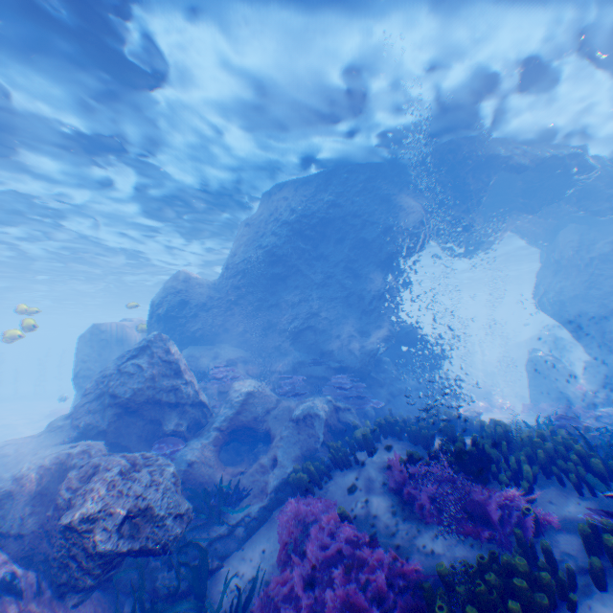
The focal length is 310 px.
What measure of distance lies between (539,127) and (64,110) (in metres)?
17.9

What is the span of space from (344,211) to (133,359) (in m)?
10.6

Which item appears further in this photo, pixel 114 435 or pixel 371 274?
pixel 371 274

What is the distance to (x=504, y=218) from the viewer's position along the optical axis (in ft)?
54.9

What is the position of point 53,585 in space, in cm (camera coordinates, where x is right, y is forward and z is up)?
(-394, 477, -434)

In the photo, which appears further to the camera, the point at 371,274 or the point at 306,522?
the point at 371,274

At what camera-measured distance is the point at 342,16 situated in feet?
25.9

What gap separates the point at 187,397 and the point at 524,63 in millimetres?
14758

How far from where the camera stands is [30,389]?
58688 mm

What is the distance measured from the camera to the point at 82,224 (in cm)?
1884

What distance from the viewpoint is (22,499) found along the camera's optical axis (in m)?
5.50

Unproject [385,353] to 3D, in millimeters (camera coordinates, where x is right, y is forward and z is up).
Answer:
(4048, 15703, -2429)

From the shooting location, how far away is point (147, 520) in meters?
4.80

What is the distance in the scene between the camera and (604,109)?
11.8 meters

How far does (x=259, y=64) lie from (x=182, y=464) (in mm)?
11310

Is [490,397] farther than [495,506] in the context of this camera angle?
Yes

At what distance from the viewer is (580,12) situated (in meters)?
8.16

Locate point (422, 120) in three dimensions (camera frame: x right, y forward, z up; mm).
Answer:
(4461, 11750, 7142)

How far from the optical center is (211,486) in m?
7.82

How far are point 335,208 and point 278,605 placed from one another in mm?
13473

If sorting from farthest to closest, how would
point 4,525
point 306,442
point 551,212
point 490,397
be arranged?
point 490,397, point 551,212, point 306,442, point 4,525

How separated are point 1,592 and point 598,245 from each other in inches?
932

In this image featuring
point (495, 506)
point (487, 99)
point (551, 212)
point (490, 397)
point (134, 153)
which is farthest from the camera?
point (490, 397)
